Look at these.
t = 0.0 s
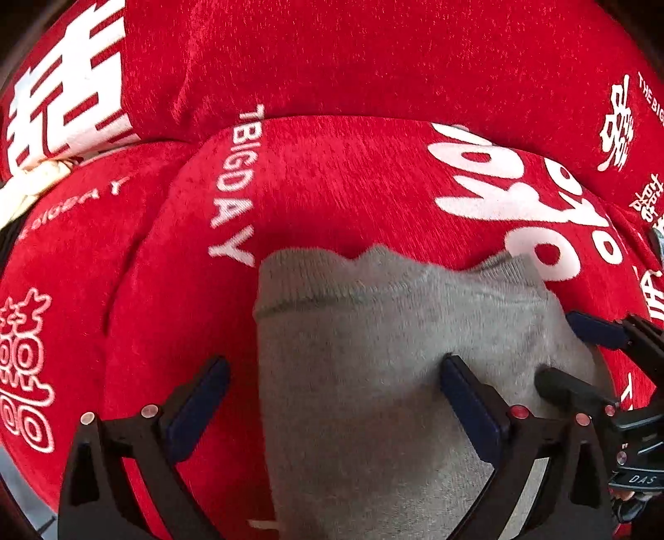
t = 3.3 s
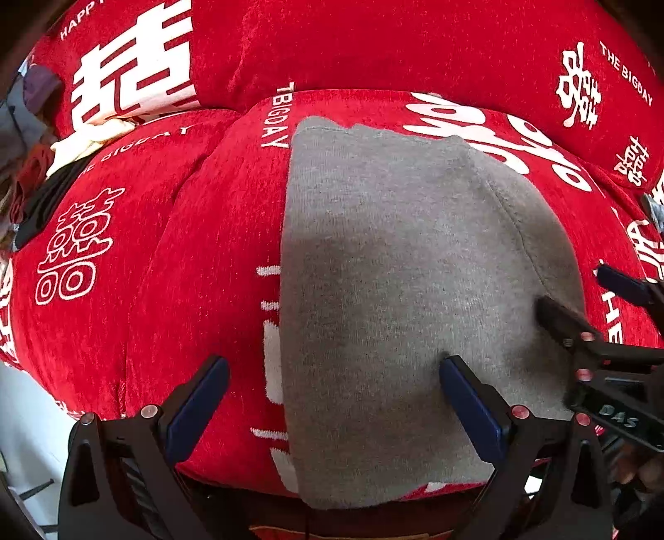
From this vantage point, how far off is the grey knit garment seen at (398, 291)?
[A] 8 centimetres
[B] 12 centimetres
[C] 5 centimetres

B

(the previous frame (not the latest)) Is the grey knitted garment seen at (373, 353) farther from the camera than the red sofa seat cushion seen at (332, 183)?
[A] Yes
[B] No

B

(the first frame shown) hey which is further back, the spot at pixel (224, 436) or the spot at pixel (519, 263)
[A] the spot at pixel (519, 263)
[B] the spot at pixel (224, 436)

A

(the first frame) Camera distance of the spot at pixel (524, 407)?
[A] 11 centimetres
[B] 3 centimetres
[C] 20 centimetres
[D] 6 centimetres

D

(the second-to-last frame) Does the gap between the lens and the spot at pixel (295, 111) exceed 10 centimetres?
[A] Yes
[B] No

A

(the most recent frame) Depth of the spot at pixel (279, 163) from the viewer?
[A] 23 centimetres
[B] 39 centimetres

A

